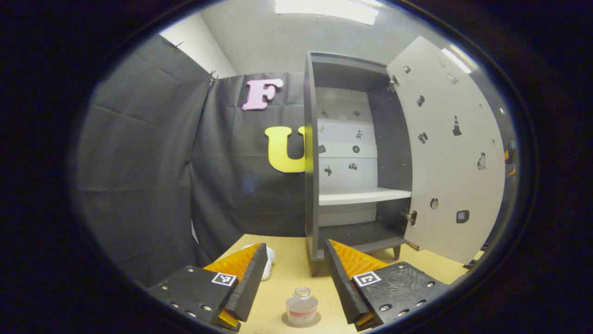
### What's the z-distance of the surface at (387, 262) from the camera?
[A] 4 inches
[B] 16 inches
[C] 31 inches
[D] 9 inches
[B] 16 inches

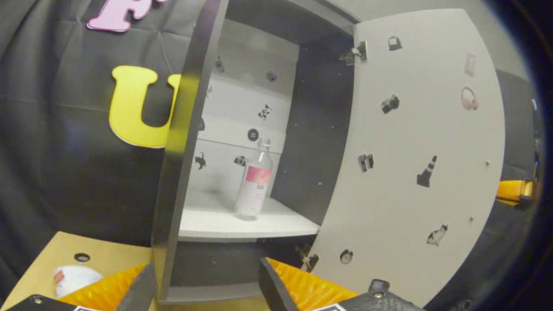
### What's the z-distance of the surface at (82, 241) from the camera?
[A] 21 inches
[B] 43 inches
[A] 21 inches

